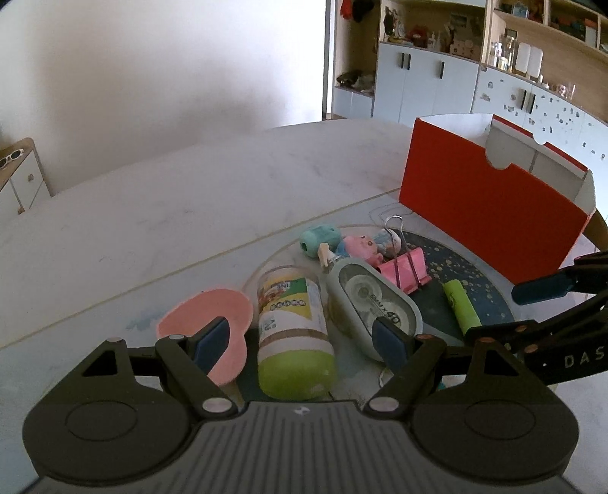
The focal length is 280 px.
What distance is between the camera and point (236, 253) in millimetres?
261

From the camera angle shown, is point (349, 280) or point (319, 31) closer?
point (349, 280)

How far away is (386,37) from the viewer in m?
1.914

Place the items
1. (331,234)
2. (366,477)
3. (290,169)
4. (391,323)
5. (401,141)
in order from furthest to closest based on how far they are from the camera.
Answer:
(401,141), (290,169), (331,234), (391,323), (366,477)

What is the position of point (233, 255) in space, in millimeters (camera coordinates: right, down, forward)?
(-62, 2, 259)

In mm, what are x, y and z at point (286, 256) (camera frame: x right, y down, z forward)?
(-13, 2, 258)

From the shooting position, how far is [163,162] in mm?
410

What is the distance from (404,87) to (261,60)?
156.7 cm

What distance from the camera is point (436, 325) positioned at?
0.664 feet

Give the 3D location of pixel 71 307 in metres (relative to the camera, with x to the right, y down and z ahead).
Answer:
(-0.218, 0.051, 0.202)

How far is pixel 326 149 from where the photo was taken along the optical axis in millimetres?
444

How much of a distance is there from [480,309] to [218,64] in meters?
1.135

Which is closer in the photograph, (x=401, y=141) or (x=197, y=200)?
(x=197, y=200)

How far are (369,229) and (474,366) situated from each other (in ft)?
0.750

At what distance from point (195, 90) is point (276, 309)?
3.493 feet

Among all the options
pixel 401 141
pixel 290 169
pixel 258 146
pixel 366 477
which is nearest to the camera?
pixel 366 477

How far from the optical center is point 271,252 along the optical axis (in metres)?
0.262

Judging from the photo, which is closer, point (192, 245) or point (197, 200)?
point (192, 245)

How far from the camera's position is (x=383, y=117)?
2.346m

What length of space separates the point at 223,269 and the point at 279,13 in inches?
45.61

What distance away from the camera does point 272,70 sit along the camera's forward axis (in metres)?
1.013

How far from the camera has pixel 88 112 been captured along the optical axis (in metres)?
0.706

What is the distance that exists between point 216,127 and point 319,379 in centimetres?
114.0
